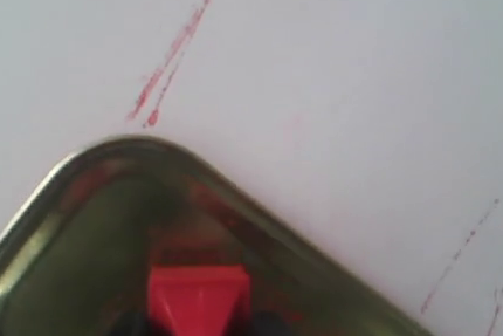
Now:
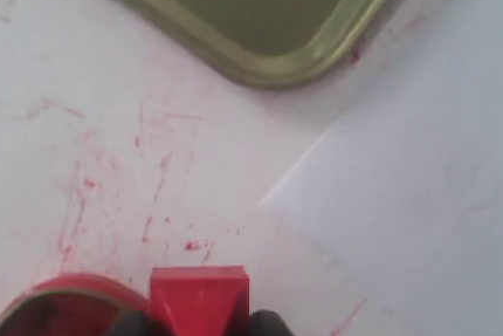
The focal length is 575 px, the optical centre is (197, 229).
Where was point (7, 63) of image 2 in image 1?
out of view
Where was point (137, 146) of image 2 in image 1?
out of view
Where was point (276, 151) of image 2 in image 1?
out of view
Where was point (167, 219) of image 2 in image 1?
out of view
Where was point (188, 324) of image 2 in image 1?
moved
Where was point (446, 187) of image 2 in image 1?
out of view
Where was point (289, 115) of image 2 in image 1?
out of view
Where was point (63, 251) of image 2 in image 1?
out of view
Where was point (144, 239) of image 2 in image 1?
out of view
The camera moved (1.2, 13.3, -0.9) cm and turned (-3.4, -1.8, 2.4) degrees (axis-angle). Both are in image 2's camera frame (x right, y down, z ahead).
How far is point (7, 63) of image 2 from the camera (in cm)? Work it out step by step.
Same point in image 1: out of view, so can't triangulate
Depth: about 17.3 cm
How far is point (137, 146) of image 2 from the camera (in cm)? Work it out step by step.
Same point in image 1: out of view, so can't triangulate
Depth: about 17.8 cm
